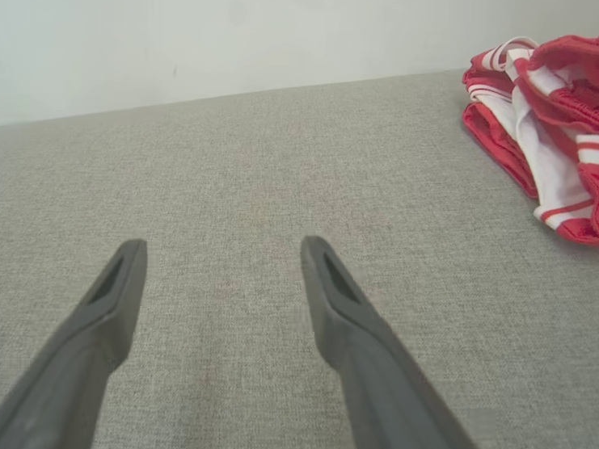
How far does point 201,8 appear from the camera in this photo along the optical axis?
53.4cm

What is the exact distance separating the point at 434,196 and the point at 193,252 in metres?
0.146

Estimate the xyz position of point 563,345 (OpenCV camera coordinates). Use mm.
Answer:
(108, 50, 176)

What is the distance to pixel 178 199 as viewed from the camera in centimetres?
25.4

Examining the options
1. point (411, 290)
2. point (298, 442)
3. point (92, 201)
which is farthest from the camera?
point (92, 201)

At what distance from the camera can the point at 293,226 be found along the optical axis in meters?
0.232

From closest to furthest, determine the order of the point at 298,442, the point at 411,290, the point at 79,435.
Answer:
the point at 79,435, the point at 298,442, the point at 411,290

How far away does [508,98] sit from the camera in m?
0.299

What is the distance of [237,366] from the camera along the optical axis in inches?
6.63

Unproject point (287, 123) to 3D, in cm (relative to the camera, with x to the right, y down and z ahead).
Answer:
(-1.1, -8.6, 34.2)

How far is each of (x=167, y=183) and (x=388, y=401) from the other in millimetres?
235

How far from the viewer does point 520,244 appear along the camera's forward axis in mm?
220

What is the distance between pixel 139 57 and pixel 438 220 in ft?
1.676

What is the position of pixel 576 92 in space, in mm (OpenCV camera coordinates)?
(154, -74, 245)

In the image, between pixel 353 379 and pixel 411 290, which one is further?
pixel 411 290

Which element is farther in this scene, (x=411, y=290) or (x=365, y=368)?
(x=411, y=290)

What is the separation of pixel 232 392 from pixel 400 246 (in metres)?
0.116

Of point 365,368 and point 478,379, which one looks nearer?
point 365,368

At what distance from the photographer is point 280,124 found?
1.115 feet

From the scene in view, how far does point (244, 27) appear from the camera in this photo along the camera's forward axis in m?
0.552

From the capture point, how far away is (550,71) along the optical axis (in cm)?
25.3

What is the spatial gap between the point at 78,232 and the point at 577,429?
262mm
